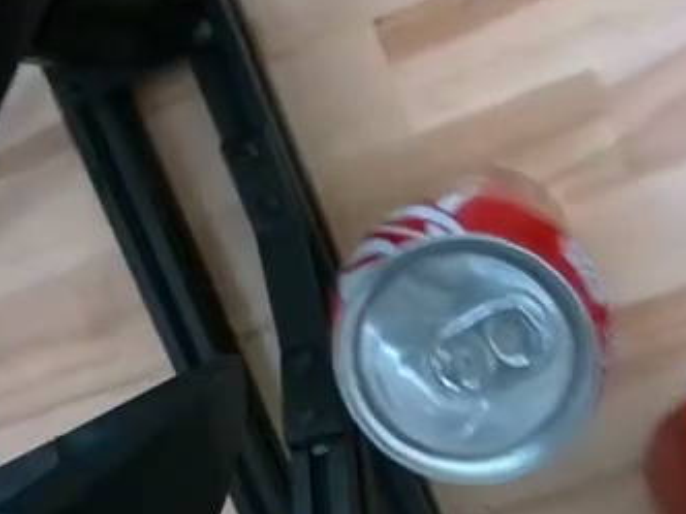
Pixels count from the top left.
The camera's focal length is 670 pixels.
Which is nearer to the fingers' tips: the red cola can at [474, 310] or the black frame rail at [308, 498]? -> Relative to the fingertips, the closer of the red cola can at [474, 310] and the black frame rail at [308, 498] is the red cola can.
